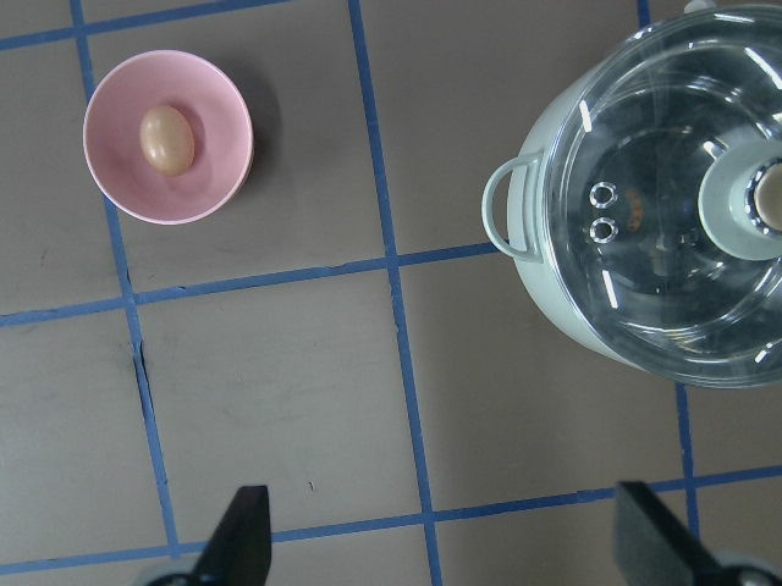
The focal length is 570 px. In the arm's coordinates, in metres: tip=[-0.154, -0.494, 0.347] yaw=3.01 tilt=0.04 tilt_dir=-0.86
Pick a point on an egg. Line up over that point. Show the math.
Egg: pixel (164, 133)
Spot straight below the gripper: (421, 329)
Error right in the picture ~ -0.215 m
Error up in the picture ~ 0.170 m
Picture right, in the arm's axes = (cos(yaw), sin(yaw)) = (cos(3.01), sin(3.01)) = (-0.991, 0.131)
Picture up, in the arm's axes = (-sin(yaw), cos(yaw)) = (-0.131, -0.991)
Move = error right * picture right + error up * picture up = -0.215 * (-0.991, 0.131) + 0.170 * (-0.131, -0.991) = (0.191, -0.197) m
Goal = tip + move = (-0.154, -0.494) + (0.191, -0.197) = (0.037, -0.691) m
Length of the move = sqrt(0.191**2 + (-0.197)**2) = 0.274 m
Lined up before the move (within 0.02 m)? 0.274 >= 0.02, so no
